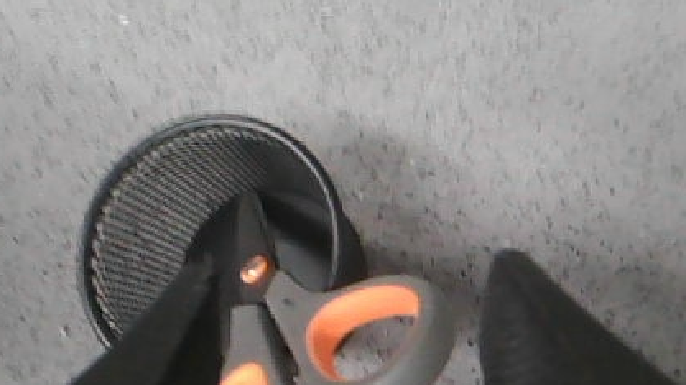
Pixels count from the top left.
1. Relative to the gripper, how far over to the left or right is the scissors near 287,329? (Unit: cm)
left: 1.8cm
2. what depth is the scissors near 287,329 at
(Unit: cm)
approximately 22.1cm
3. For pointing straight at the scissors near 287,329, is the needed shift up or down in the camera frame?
down
